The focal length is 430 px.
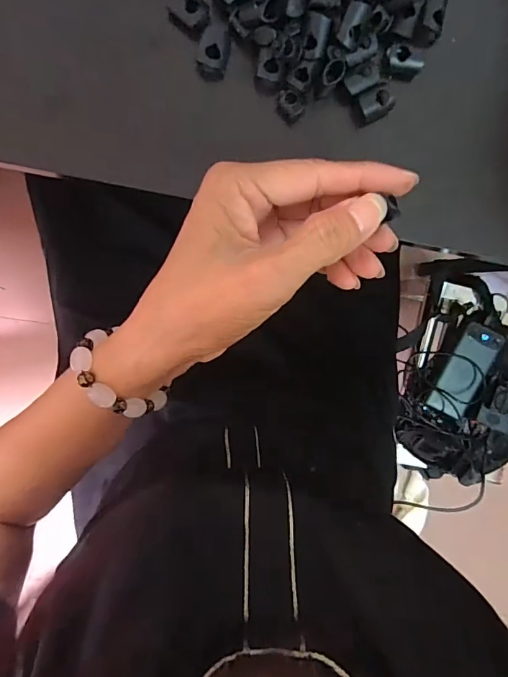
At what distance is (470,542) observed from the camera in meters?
1.17

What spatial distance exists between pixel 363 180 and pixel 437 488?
0.97 metres

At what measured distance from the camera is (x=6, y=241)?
92.1 centimetres

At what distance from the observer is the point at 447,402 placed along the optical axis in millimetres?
687

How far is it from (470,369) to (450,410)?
0.07 meters

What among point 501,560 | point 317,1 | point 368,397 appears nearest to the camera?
point 317,1

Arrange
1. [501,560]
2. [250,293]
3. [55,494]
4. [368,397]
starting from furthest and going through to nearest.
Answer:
[501,560] → [368,397] → [55,494] → [250,293]

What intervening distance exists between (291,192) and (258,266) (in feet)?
0.13

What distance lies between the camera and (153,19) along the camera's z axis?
0.25m

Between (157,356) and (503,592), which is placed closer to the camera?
(157,356)

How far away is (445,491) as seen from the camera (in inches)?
38.30

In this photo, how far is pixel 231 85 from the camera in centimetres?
27.4

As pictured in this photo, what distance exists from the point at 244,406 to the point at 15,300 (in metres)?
0.82

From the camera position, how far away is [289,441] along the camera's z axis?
35.2 centimetres

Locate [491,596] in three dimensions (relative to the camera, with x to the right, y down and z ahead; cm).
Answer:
(61.2, 66.4, 113.1)

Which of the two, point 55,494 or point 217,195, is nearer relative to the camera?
point 217,195

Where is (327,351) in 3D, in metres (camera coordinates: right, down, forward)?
(0.073, 0.012, 0.436)

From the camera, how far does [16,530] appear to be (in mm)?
289

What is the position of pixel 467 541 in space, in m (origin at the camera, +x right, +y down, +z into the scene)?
(0.571, 0.544, 1.173)

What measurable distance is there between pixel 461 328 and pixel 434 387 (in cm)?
10.9

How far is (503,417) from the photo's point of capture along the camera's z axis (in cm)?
67.3

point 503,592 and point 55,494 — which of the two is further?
point 503,592

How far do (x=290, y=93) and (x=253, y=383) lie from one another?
0.22 metres
